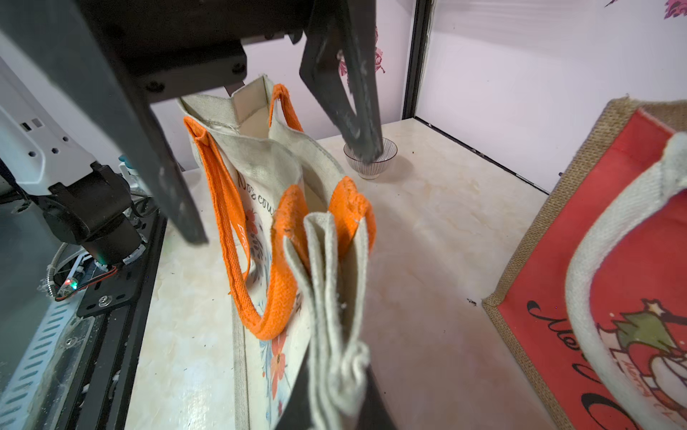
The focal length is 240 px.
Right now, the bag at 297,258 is 1.4 inches from the gripper tips.
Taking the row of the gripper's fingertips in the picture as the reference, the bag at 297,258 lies above it.
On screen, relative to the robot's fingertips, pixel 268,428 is lower.
